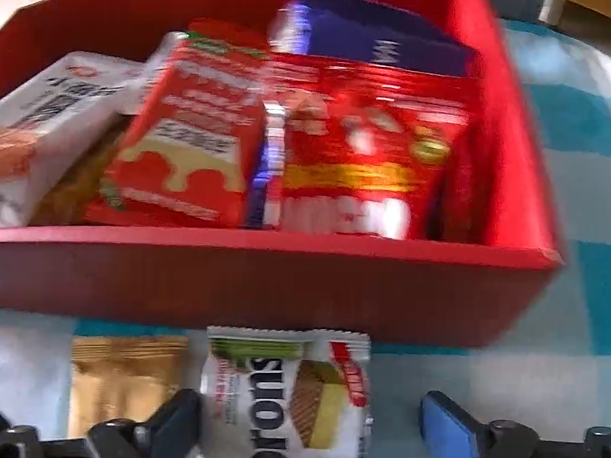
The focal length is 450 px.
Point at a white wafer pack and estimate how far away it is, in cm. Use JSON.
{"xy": [286, 422], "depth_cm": 12.9}
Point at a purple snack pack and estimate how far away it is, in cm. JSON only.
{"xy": [323, 22], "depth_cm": 15.4}
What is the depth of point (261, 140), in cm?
18.8
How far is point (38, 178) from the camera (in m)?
0.153
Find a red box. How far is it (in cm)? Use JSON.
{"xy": [414, 290], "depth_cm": 12.4}
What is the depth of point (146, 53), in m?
0.242
